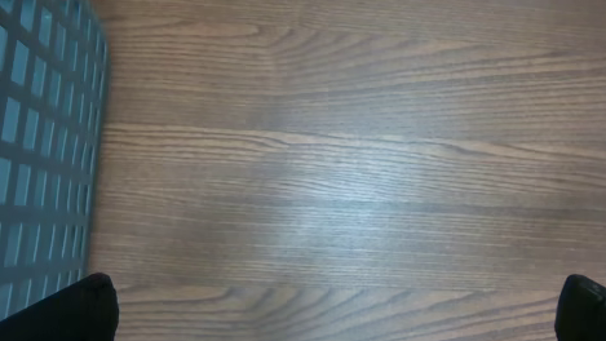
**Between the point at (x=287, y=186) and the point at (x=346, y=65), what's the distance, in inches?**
6.0

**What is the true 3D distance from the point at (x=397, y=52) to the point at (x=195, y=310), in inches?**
13.8

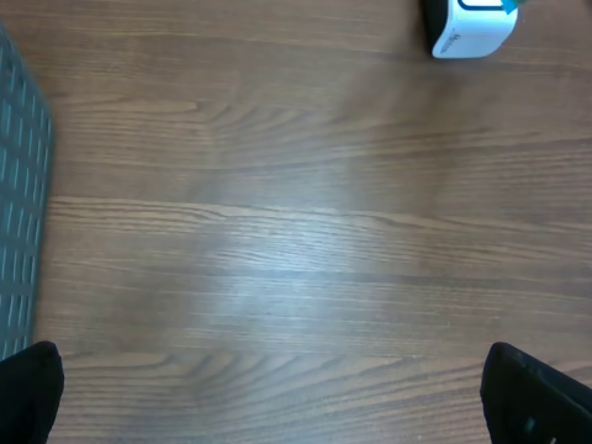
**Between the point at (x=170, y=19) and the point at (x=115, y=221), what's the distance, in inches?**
10.2

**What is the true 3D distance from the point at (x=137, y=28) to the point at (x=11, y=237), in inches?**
11.6

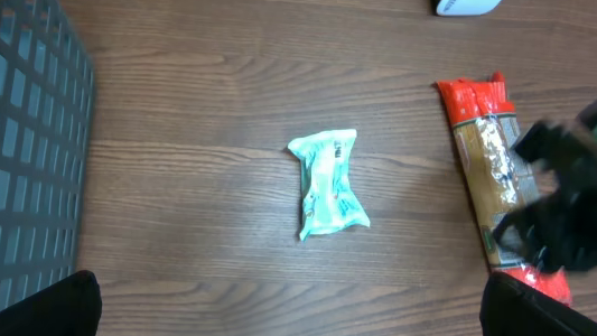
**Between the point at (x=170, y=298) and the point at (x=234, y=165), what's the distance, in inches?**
6.7

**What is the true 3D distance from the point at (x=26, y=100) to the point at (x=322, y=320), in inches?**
14.3

